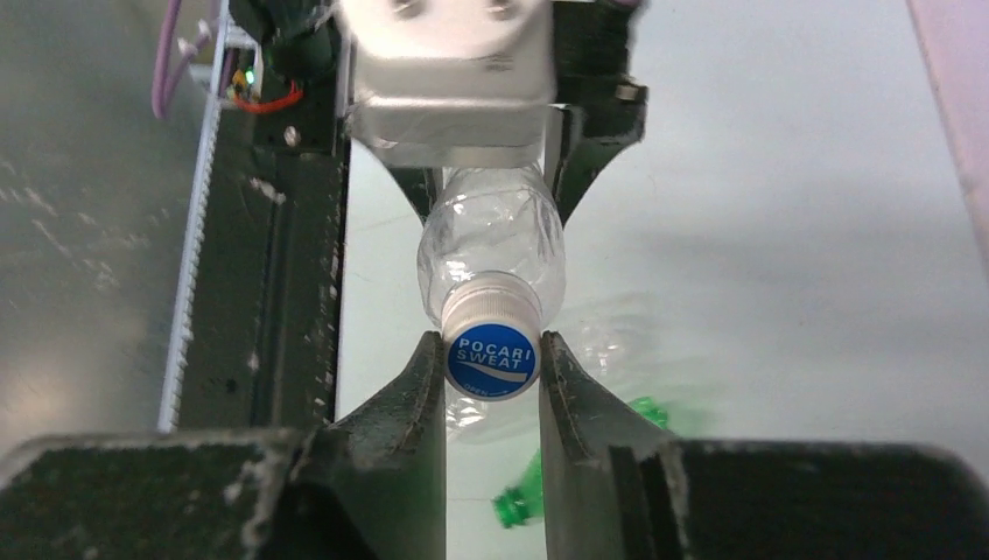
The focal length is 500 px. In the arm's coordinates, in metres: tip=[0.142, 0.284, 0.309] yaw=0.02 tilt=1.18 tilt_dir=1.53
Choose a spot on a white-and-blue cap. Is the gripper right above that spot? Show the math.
White-and-blue cap: at (492, 349)
Where the gripper would land: (496, 340)
Offset right in the picture ≈ -0.002 m
Offset up in the picture ≈ -0.004 m
Picture right, in the arm's axes = (cos(yaw), sin(yaw)) = (cos(0.02), sin(0.02)) = (1.000, 0.020)
Picture up, in the arm's axes = (-sin(yaw), cos(yaw)) = (-0.020, 1.000)
Move = offset right * picture right + offset up * picture up = -0.002 * (1.000, 0.020) + (-0.004) * (-0.020, 1.000) = (-0.002, -0.004) m
Goal = tip + move = (0.142, 0.284) + (-0.002, -0.004) = (0.140, 0.280) m
Length of the move = sqrt((-0.002)^2 + (-0.004)^2) = 0.004 m
Lined up (within 0.02 m)? 0.004 < 0.02, so yes
